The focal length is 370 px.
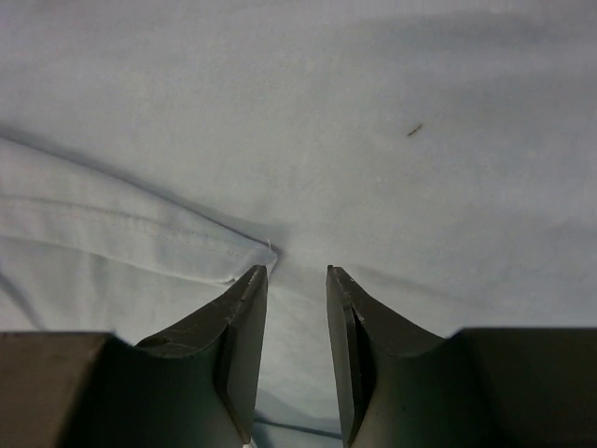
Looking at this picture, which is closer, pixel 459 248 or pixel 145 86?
pixel 459 248

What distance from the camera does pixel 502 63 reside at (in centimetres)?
16.2

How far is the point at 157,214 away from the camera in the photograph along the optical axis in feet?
0.665

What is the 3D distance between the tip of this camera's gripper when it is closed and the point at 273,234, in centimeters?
4.6

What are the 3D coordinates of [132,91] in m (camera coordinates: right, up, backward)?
(-0.088, 0.071, -0.197)

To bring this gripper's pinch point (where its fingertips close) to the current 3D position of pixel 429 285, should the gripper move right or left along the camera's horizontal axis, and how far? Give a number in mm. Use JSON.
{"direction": "right", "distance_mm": 66}

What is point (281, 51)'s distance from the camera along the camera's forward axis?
0.589 ft

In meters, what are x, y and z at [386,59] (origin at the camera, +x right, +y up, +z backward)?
(0.043, 0.076, -0.171)

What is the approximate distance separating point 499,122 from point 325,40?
3.52 inches

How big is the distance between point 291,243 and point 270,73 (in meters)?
0.086

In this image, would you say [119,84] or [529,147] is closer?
[529,147]

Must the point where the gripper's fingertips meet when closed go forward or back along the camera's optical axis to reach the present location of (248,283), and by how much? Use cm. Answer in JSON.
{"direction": "back", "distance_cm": 2.9}

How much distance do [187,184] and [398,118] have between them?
113 mm

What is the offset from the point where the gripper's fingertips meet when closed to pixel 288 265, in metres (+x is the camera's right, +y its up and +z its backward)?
(-0.003, -0.002, -0.043)

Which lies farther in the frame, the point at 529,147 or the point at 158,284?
the point at 158,284

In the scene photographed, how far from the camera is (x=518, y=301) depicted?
17.2 cm

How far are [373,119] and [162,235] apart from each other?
0.128m

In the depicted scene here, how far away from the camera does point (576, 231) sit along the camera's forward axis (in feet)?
0.537

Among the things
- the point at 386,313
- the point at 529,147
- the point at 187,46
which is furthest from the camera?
the point at 187,46

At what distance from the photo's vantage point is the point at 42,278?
223 millimetres

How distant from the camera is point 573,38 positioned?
15.6 centimetres

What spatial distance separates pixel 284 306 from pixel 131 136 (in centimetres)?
12.4

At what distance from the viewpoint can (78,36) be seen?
0.654ft

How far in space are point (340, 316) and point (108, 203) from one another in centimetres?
16.6

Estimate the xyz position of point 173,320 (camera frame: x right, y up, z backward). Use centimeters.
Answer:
(-6.9, -5.6, -20.9)

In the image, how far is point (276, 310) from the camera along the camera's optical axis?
0.196 metres

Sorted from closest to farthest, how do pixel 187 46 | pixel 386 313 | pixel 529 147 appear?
pixel 386 313 < pixel 529 147 < pixel 187 46
